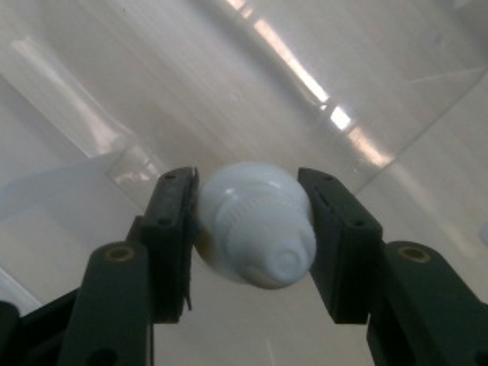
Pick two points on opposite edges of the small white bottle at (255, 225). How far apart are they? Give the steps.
True size ≈ 2.6 cm
Edge pixels: (201, 225), (310, 225)
Apparent size = 310 - 201 = 109 px
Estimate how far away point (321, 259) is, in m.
0.084
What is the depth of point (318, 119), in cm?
16.3
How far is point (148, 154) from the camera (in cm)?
16.9
